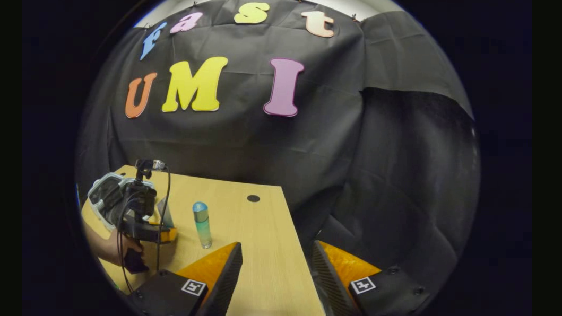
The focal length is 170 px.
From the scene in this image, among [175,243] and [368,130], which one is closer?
[175,243]

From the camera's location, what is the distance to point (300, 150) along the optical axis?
0.83m

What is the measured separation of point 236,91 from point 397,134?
0.78 metres

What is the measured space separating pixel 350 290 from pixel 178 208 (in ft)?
2.02

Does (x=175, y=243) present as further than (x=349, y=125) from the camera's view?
No

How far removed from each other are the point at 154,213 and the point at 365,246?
1.04 meters

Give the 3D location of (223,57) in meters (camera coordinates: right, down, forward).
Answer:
(-0.268, -0.555, 0.637)

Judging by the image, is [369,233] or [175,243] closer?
[175,243]

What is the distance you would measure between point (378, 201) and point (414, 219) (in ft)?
0.77

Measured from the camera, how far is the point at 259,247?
1.335 feet

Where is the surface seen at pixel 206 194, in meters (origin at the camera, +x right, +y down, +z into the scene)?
(-0.313, 0.172, 0.644)

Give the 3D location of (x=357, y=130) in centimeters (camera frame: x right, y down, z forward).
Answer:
(43.5, -18.7, 88.4)

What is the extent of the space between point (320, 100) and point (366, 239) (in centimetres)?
89.5

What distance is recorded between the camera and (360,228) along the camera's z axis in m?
0.81

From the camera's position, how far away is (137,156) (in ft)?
2.38

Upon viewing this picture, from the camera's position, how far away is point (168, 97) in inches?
25.79

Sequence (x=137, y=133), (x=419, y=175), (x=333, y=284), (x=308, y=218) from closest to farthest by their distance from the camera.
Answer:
(x=333, y=284) → (x=419, y=175) → (x=137, y=133) → (x=308, y=218)

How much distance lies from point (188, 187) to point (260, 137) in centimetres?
42.7

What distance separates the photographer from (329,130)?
0.85m

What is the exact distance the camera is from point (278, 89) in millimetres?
703

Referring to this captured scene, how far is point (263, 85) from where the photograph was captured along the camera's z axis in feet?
2.25

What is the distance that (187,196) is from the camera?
1.945 ft

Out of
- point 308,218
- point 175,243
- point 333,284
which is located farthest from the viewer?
point 308,218
